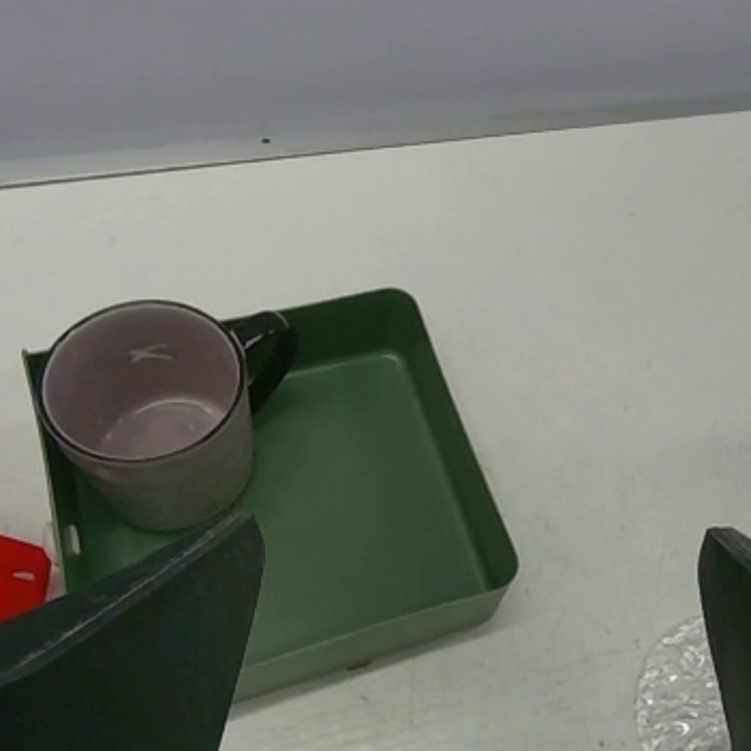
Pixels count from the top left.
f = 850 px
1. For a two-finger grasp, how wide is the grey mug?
approximately 9.0cm
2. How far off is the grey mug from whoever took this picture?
approximately 43.3cm
